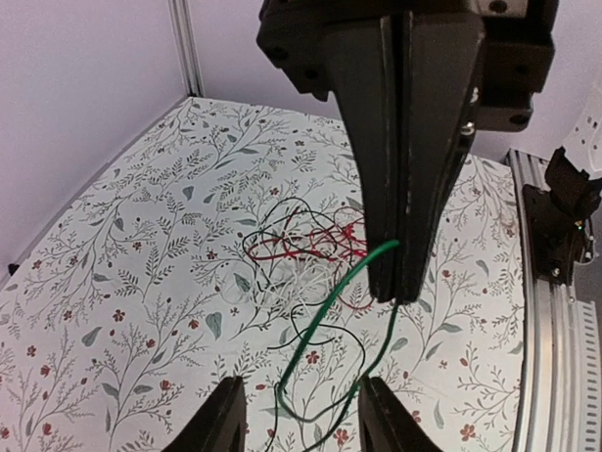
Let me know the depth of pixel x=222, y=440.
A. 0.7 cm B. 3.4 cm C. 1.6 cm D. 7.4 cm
D
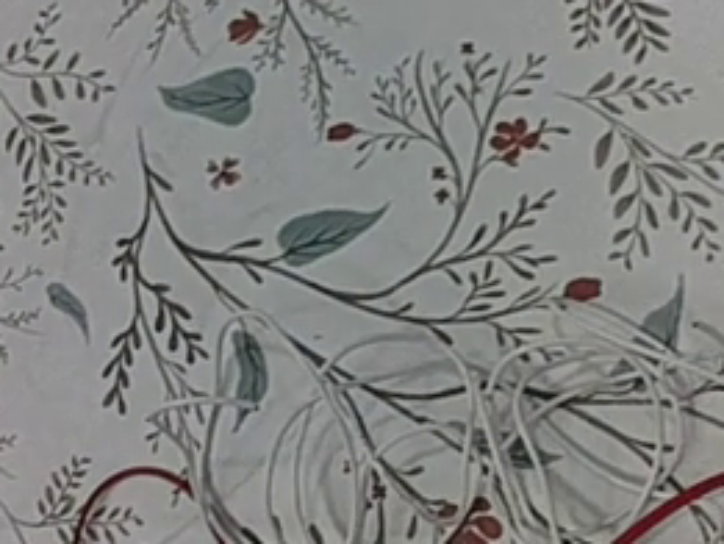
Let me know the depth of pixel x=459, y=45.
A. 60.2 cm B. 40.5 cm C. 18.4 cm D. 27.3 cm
D
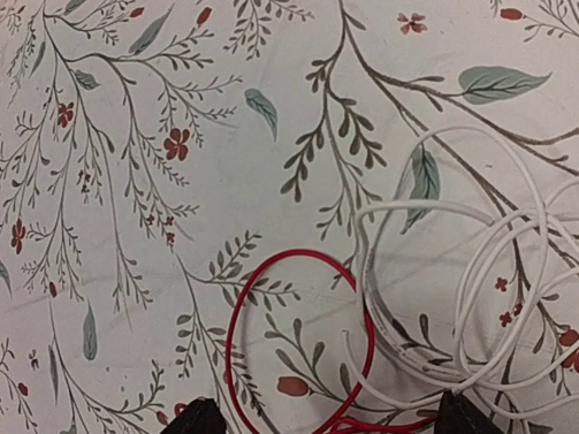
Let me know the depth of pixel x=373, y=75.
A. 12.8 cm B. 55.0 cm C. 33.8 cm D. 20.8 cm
A
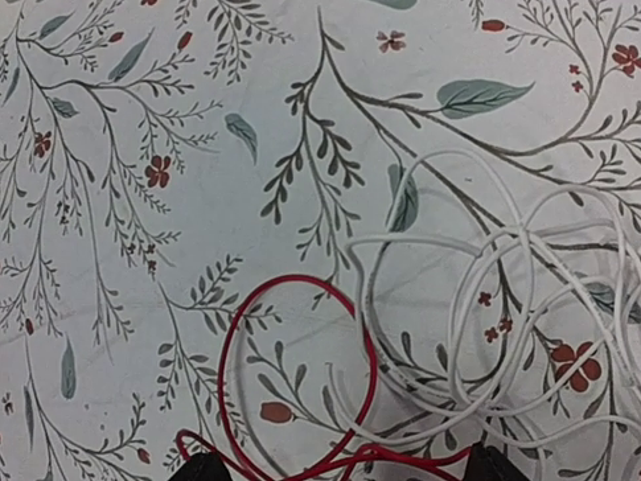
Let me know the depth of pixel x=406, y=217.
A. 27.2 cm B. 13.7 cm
B
